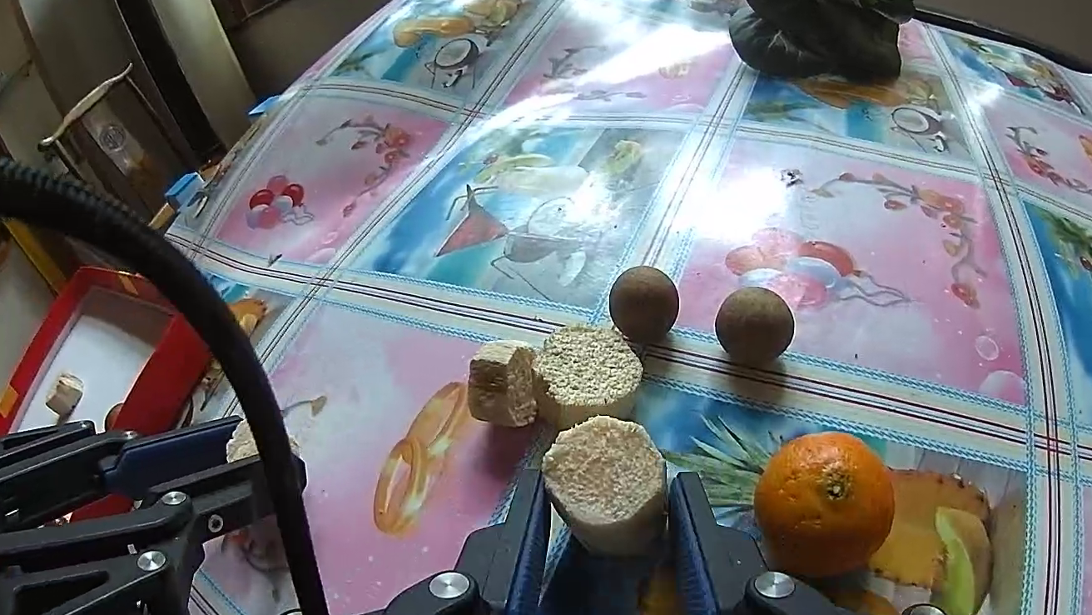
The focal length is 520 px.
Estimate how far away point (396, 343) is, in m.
0.183
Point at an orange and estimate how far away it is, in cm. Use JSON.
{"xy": [825, 502], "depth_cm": 9.7}
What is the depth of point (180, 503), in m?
0.091
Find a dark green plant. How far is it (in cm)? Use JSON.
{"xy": [825, 9], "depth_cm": 24.1}
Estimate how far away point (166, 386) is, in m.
0.174
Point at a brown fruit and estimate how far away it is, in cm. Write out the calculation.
Position in the image: (644, 298)
Edges: (644, 266), (644, 342)
Size in the image = 342 - 266 = 76 px
True size: about 2.3 cm
Distance = focal length * true size / size in the image = 520 * 2.3 / 76 = 15.7 cm
